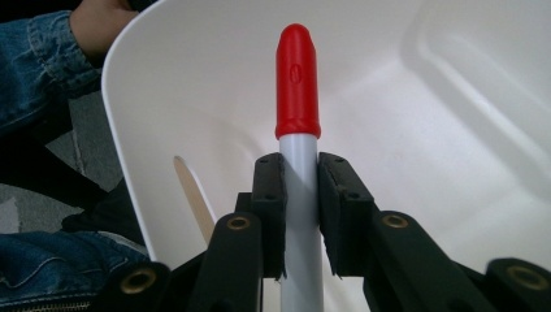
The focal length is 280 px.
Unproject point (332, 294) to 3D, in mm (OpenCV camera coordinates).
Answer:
(42, 101, 206)

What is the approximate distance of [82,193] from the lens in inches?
18.25

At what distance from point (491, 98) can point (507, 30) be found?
48mm

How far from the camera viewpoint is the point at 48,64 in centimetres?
25.8

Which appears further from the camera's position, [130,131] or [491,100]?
[491,100]

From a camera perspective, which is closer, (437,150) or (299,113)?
(299,113)

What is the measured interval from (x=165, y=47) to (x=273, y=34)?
0.068 metres

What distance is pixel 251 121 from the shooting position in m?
0.231

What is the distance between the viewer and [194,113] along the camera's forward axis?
0.608 ft

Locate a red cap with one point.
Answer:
(298, 78)

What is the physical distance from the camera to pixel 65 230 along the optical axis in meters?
0.373

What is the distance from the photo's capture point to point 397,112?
0.758 feet

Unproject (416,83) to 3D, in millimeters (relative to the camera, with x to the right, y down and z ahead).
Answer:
(118, -60, 234)

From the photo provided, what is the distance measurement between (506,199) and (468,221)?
0.103 ft

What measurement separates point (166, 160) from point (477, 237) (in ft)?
0.699

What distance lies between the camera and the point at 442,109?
225 mm

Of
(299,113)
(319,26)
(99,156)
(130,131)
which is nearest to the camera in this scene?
(299,113)

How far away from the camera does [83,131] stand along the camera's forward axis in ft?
3.606
